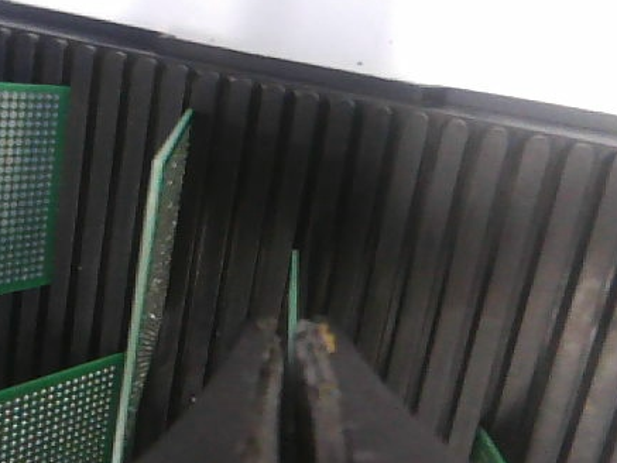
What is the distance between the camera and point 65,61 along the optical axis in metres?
0.194

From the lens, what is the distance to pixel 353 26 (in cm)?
20.5

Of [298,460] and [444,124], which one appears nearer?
[298,460]

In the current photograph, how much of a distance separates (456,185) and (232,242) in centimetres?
6.3

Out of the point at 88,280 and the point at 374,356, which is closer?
the point at 374,356

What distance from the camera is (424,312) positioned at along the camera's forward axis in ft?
0.580

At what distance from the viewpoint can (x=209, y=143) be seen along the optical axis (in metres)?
0.186

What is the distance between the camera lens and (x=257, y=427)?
87 mm

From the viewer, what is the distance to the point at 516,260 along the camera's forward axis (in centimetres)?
16.9

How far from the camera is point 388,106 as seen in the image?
174 millimetres

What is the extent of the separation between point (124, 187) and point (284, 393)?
102 millimetres

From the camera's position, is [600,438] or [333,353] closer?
[333,353]

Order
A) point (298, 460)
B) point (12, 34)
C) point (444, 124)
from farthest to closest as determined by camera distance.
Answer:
1. point (12, 34)
2. point (444, 124)
3. point (298, 460)

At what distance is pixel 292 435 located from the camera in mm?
105

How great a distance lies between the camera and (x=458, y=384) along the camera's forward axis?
180mm

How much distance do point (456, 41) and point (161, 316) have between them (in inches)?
4.52

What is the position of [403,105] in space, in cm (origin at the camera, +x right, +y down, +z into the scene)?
(2.4, -3.2, 17.4)

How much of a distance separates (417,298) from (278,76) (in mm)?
73

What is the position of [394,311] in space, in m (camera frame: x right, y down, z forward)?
(0.022, 0.021, 0.181)

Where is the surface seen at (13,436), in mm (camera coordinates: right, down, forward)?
(-78, 54, 184)

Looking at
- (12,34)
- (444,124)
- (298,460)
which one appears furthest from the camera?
(12,34)

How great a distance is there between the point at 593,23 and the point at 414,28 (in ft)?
0.156

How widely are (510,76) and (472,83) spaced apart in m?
0.010
